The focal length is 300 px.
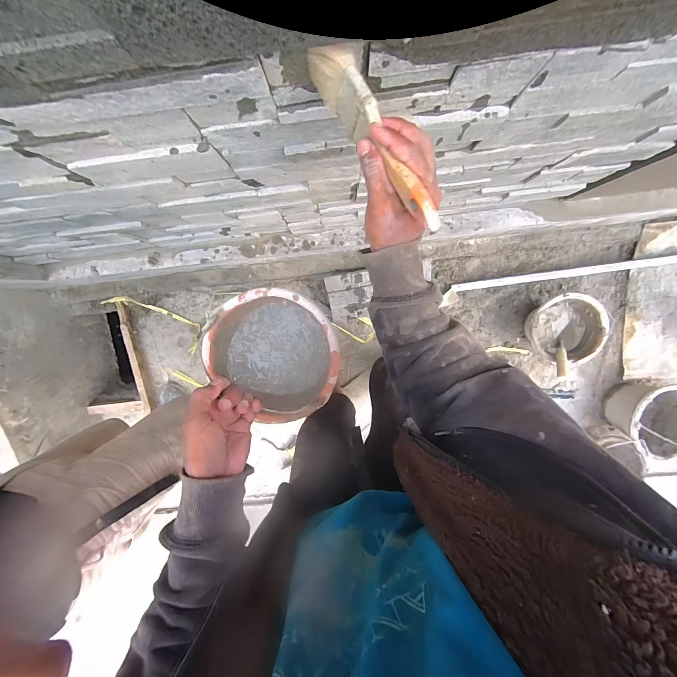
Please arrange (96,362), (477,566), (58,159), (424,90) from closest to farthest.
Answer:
(477,566)
(424,90)
(58,159)
(96,362)

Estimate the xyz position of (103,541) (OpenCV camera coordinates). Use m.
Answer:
(-0.408, 0.352, 0.517)

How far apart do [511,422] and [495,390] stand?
36 mm

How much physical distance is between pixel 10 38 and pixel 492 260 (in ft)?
4.02

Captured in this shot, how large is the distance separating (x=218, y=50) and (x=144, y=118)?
0.476 feet

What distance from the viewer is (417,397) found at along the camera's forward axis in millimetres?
351

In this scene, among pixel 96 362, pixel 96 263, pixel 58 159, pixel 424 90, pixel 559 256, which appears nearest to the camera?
pixel 424 90

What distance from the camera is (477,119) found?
1.278 feet

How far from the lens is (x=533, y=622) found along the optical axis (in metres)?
0.16

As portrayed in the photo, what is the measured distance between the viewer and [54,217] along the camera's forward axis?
576 mm

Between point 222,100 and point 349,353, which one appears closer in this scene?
point 222,100

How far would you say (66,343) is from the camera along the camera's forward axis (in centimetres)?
115.4

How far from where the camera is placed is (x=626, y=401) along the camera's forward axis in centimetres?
121.2

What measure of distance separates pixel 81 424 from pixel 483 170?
159.6cm

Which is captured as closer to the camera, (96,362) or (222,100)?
(222,100)

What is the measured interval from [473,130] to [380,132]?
23.4 centimetres

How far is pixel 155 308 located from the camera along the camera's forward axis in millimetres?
1170

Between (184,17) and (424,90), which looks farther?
(424,90)

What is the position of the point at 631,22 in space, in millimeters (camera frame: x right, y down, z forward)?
(266, -287, 270)

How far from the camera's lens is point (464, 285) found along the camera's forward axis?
115.9 cm

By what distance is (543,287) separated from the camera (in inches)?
45.65

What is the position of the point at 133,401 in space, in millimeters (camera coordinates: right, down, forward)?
(-851, 262, 1233)

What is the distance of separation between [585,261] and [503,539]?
1.32 m
